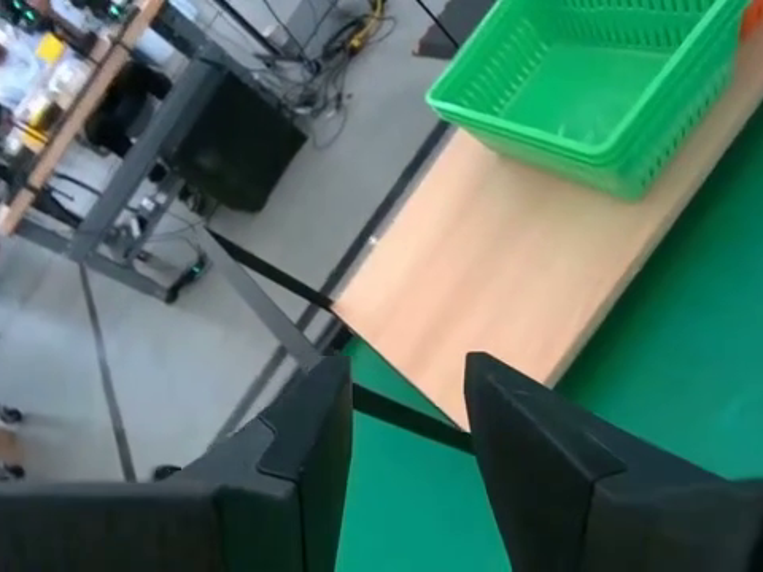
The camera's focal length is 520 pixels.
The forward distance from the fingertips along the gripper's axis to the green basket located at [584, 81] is 28.4 cm.
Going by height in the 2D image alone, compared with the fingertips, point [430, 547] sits lower.
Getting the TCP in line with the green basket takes 14.1 cm right and 7.1 cm up.
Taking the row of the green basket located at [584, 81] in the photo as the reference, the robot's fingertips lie below it.
